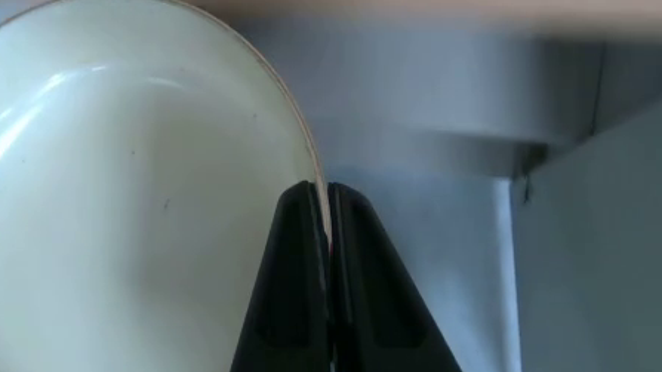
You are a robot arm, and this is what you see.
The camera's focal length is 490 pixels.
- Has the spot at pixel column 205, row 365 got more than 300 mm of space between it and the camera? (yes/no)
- no
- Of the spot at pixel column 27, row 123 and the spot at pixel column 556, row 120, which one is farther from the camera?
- The spot at pixel column 556, row 120, by depth.
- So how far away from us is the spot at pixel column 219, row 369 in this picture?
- It's about 145 mm away.
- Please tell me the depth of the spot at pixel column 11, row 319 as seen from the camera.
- About 151 mm.
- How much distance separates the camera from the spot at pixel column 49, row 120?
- I'd estimate 158 mm.
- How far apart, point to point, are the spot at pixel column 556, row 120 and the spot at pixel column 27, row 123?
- It's about 508 mm.
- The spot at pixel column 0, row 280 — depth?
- Estimated at 154 mm.
